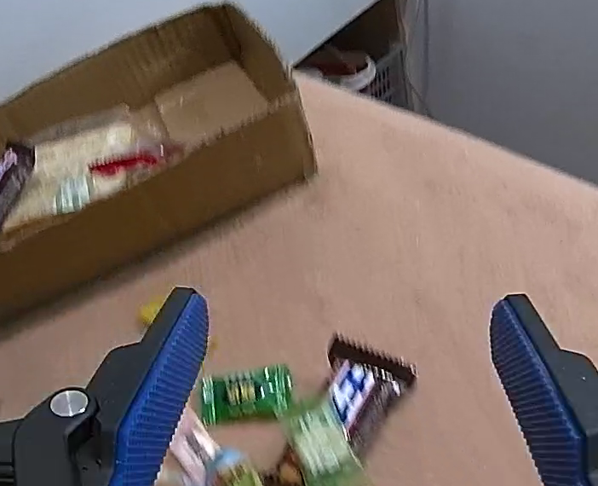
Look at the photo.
Prompt: Please report the distance between the lens and pixel <309, 474>.
Response: Its depth is about 19.7 cm.

Prompt: Could you work out the distance between pixel <491, 7> and pixel <309, 474>?
Response: Estimated: 69.5 cm.

Prompt: Give the range difference of pixel <57, 15> relative to pixel <552, 292>.
Response: By about 15.4 cm.

Prompt: Tell me which of pixel <52, 184> and pixel <491, 7> is more distant from the lens.
Response: Pixel <491, 7> is deeper.

Prompt: Given 10 cm, is pixel <404, 326> nearer the camera than that? (Y/N)
Response: N

Prompt: Judging from the image, how far is pixel <209, 193> from pixel <57, 15>?
Response: Estimated: 25.0 cm.

